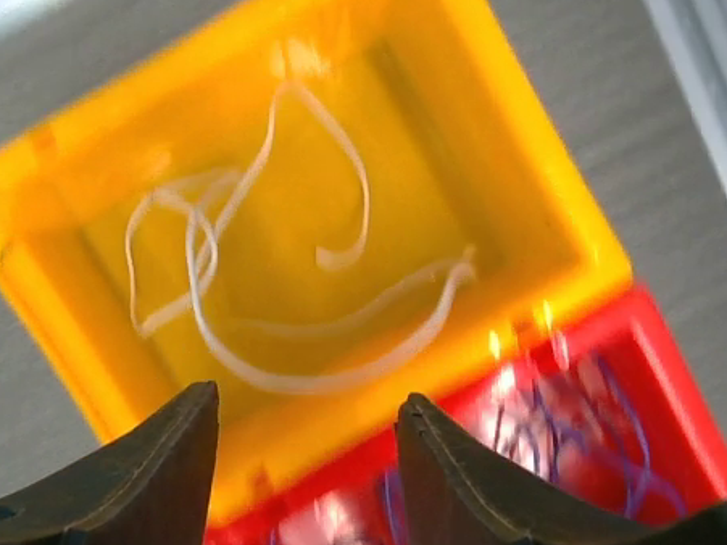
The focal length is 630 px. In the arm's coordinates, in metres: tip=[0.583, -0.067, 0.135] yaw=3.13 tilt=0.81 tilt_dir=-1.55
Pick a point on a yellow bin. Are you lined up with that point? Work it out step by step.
Yellow bin: pixel (384, 28)
Spot straight below the gripper: (318, 353)
Gap right in the picture ≈ 0.023 m
Gap up in the picture ≈ 0.117 m
Picture right, in the arm's axes = (cos(yaw), sin(yaw)) = (cos(3.13), sin(3.13)) = (-1.000, 0.012)
Picture up, in the arm's axes = (-sin(yaw), cos(yaw)) = (-0.012, -1.000)
Move = gap right × picture right + gap up × picture up = 0.023 × (-1.000, 0.012) + 0.117 × (-0.012, -1.000) = (-0.024, -0.117) m
Target = tip + move = (0.583, -0.067) + (-0.024, -0.117) = (0.559, -0.184) m
Distance to move = √((-0.024)² + (-0.117)²) = 0.119 m
Lined up (within 0.02 m)? 0.119 ≥ 0.02, so no
